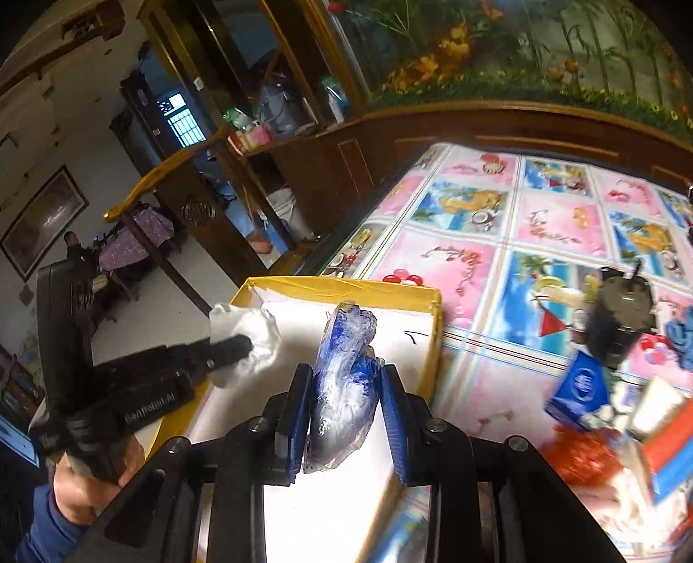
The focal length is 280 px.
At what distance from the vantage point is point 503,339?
0.218 metres

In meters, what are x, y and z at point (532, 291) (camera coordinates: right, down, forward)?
(0.191, 0.007, 0.238)

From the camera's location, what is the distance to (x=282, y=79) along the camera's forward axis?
138.7cm

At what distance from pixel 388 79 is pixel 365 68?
135 millimetres

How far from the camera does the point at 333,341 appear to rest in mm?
115

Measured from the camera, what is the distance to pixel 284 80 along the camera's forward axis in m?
1.378

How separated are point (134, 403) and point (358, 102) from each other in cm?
148.0

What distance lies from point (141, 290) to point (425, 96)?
3599 millimetres

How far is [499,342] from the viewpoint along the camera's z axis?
0.714 ft

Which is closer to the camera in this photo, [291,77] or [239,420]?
[239,420]

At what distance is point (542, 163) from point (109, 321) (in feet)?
14.183

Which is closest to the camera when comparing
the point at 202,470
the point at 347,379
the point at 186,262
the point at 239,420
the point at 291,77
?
the point at 202,470

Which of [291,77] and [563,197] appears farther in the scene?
[291,77]

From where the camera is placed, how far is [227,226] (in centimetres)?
78.4

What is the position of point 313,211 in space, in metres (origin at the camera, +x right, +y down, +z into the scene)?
(-0.215, -0.460, 1.765)

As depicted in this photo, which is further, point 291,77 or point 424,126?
point 291,77

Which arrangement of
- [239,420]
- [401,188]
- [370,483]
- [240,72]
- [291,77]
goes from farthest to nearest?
[240,72] > [291,77] > [401,188] > [239,420] > [370,483]

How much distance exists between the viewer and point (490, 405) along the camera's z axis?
18.3cm

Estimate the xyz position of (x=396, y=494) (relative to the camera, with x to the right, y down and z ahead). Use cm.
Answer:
(3.6, 15.0, 15.1)

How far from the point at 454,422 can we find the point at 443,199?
0.325 m

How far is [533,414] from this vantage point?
0.527 ft

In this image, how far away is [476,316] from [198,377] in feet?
0.790

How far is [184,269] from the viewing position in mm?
2606
